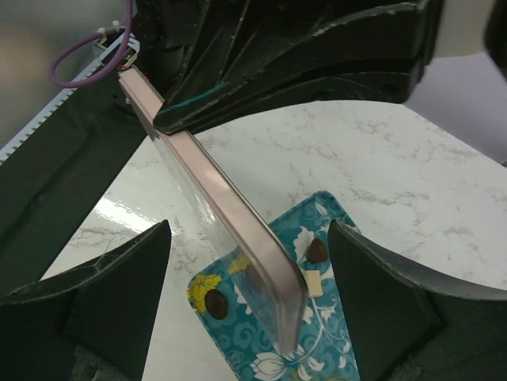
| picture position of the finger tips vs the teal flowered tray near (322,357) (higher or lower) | higher |
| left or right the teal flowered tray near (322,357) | right |
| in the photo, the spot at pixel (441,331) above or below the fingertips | below |
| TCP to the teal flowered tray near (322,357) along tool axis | 11 millimeters |
